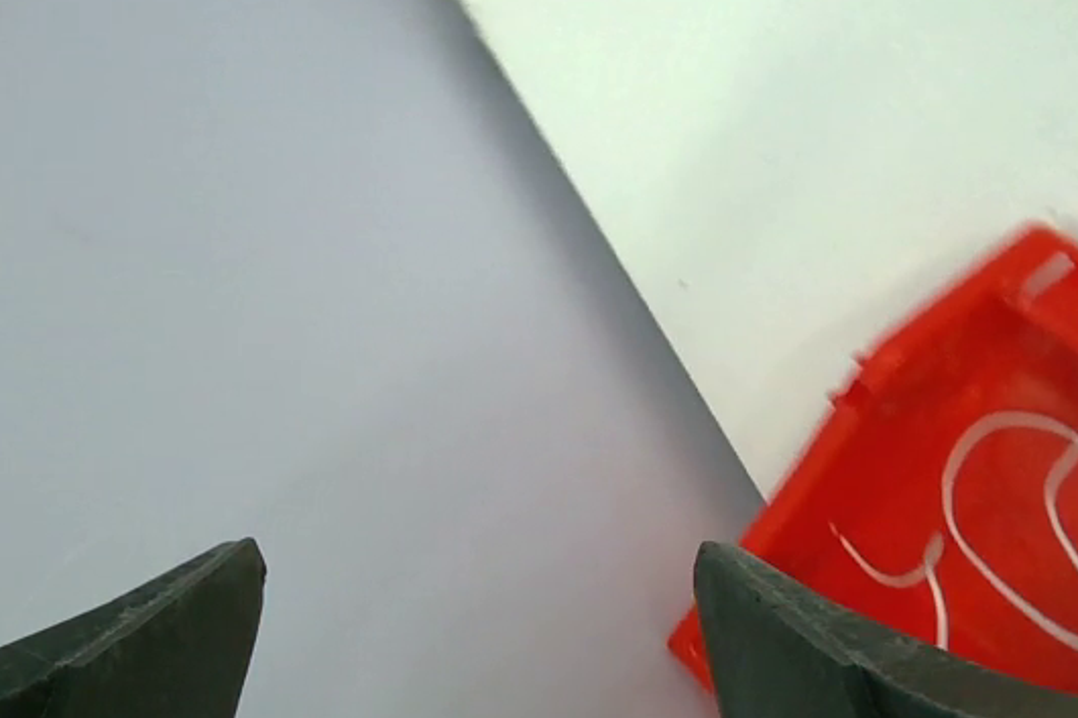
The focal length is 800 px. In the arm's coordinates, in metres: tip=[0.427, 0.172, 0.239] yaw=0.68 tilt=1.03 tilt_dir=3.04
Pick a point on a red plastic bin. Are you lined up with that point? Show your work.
Red plastic bin: at (965, 499)
Going straight down, the gripper lands at: (870, 440)
Offset right in the image: about 0.011 m
Offset up in the image: about -0.028 m
Image right, in the arm's axes = (cos(yaw), sin(yaw)) = (cos(0.68), sin(0.68)) = (0.778, 0.629)
Image up, in the arm's axes = (-sin(yaw), cos(yaw)) = (-0.629, 0.778)
Move = offset right * image right + offset up * image up = 0.011 * (0.778, 0.629) + (-0.028) * (-0.629, 0.778) = (0.026, -0.015) m
New position = tip + move = (0.427, 0.172) + (0.026, -0.015) = (0.453, 0.157) m
Distance to move = sqrt(0.026^2 + (-0.015)^2) = 0.030 m
Lined up (within 0.02 m)? 0.030 >= 0.02, so no
